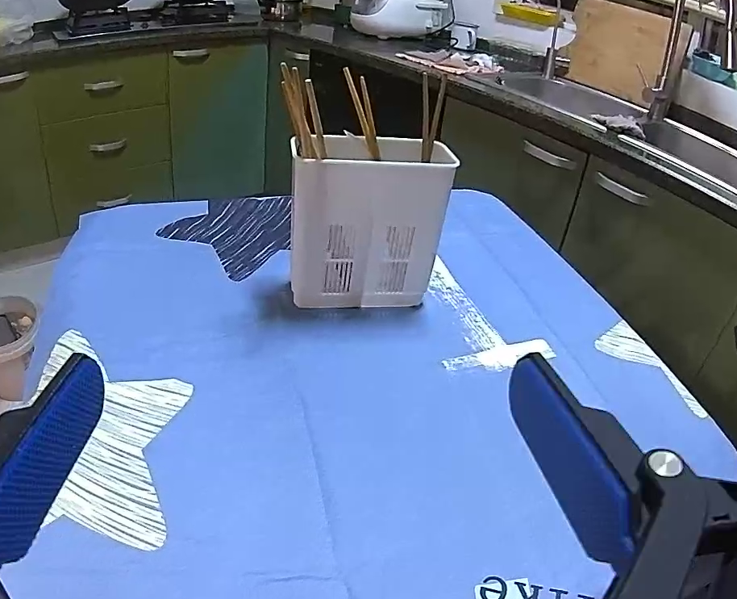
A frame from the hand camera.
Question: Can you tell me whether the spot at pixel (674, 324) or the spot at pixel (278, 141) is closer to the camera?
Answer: the spot at pixel (674, 324)

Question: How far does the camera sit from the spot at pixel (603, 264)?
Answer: roughly 37.2 in

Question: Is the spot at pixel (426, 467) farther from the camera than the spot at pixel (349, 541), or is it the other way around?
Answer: the spot at pixel (426, 467)

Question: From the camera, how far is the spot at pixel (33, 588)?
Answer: roughly 8.6 in

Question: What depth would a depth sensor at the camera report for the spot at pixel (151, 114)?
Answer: roughly 60.0 in

